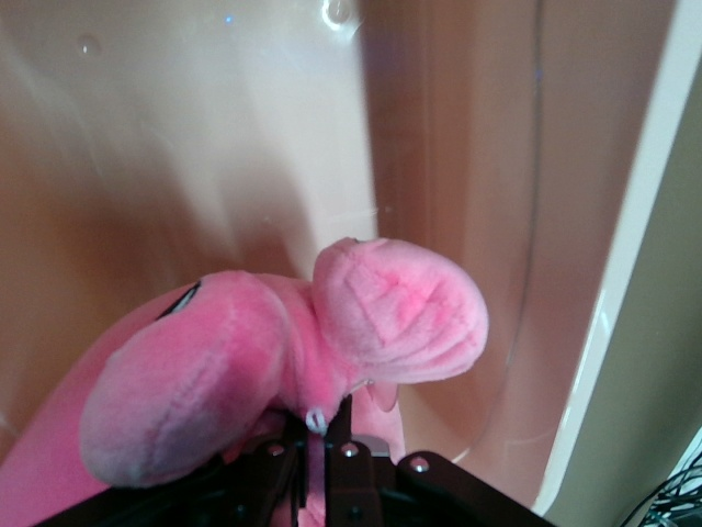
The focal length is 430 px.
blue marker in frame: No
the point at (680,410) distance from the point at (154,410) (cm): 70
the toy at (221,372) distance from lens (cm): 10
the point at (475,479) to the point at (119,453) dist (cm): 8
